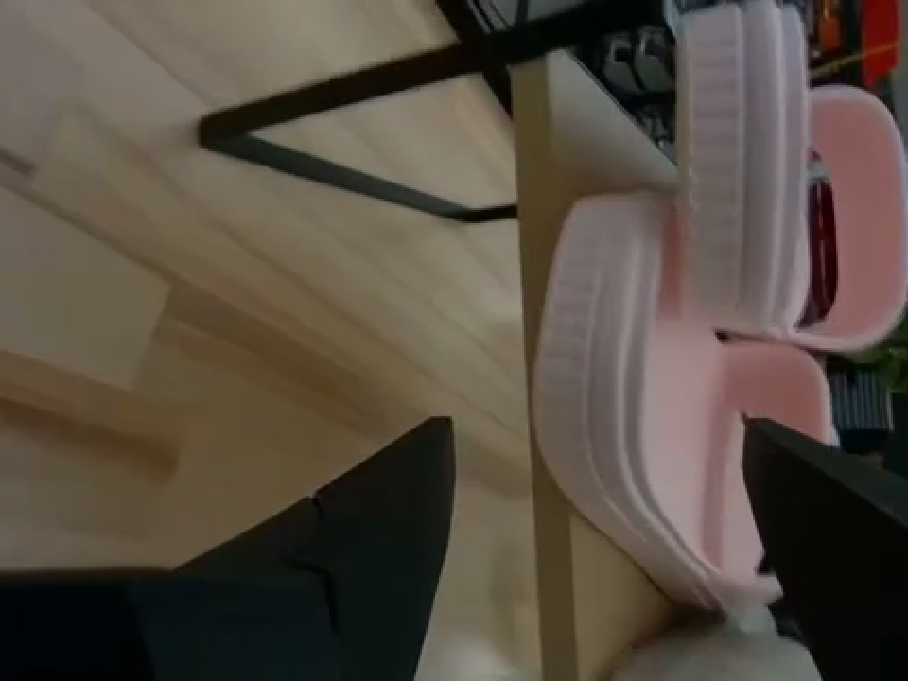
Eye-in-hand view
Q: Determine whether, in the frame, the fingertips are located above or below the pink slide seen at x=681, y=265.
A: below
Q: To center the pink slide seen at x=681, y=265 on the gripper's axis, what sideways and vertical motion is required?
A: 2.3 centimetres right and 2.3 centimetres up
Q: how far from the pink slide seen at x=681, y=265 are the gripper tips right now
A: about 6.1 centimetres
